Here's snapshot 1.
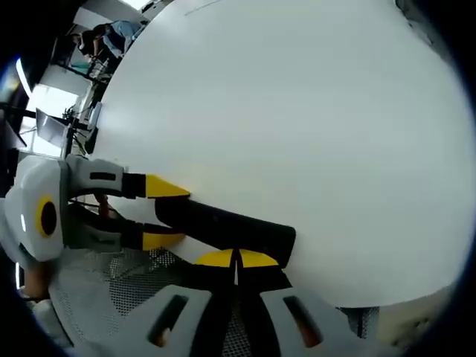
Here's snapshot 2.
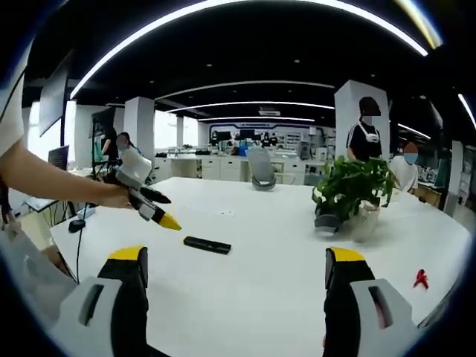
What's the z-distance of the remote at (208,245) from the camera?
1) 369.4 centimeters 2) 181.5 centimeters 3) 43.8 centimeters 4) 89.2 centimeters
3
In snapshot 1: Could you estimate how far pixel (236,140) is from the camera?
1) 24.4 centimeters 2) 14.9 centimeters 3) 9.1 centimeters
2
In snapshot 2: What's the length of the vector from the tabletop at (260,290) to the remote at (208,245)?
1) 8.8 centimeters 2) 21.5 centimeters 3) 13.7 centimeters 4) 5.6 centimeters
2
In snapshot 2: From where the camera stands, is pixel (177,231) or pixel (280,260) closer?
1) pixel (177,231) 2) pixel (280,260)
2
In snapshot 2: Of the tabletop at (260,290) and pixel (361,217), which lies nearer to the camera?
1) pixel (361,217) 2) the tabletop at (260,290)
2
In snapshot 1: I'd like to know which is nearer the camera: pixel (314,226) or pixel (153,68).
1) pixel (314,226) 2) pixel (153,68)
1
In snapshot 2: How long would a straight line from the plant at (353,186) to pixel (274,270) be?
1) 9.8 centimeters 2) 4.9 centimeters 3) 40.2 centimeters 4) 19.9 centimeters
3
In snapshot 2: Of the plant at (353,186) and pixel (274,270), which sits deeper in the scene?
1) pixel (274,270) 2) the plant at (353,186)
2
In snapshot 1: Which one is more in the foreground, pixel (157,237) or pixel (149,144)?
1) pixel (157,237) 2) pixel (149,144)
1
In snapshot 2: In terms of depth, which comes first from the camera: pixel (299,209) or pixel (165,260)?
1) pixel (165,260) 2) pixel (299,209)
1
